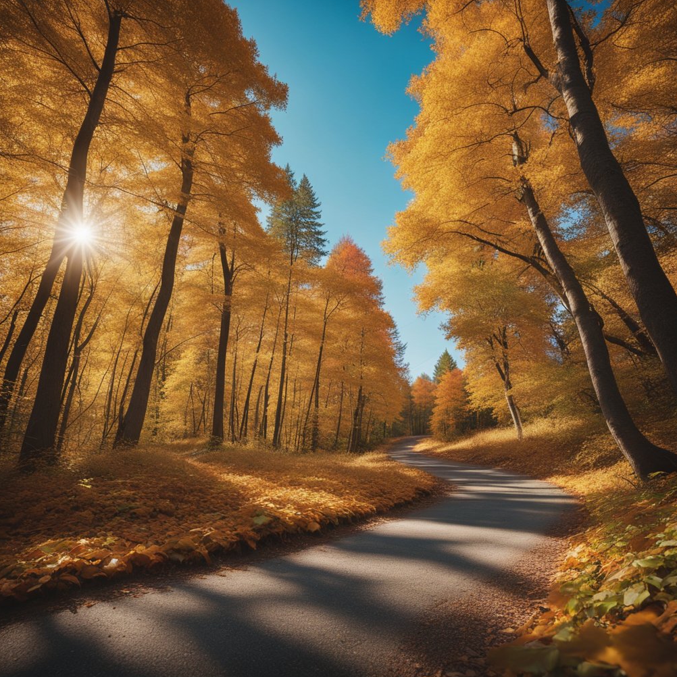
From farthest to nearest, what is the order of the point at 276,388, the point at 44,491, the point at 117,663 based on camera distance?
the point at 276,388, the point at 44,491, the point at 117,663

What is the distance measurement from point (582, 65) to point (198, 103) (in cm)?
871

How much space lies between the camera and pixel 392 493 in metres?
7.24

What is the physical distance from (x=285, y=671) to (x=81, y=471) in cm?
561

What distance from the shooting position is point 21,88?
19.1 ft

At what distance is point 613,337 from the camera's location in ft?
33.4

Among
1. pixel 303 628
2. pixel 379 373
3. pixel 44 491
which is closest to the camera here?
pixel 303 628

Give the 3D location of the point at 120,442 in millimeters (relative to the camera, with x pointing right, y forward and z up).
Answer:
(-5504, 8439, -2616)

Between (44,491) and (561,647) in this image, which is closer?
(561,647)

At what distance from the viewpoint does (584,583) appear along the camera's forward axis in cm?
236

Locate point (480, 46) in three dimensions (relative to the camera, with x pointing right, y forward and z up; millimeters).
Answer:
(2990, 6937, 6170)

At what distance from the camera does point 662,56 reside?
21.1 ft

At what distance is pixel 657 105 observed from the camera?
667 cm

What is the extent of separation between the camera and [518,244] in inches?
392

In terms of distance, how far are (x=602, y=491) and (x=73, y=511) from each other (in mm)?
8508

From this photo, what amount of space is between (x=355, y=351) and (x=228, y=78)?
13.4 meters

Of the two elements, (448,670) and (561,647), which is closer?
(561,647)

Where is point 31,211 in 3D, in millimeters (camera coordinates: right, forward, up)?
(-7159, 7749, 2959)

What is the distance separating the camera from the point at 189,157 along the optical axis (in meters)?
7.40

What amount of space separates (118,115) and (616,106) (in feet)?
33.5

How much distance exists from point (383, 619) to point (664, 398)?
43.1ft

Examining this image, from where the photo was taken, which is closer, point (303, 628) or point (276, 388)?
point (303, 628)

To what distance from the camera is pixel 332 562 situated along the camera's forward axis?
3.72 metres
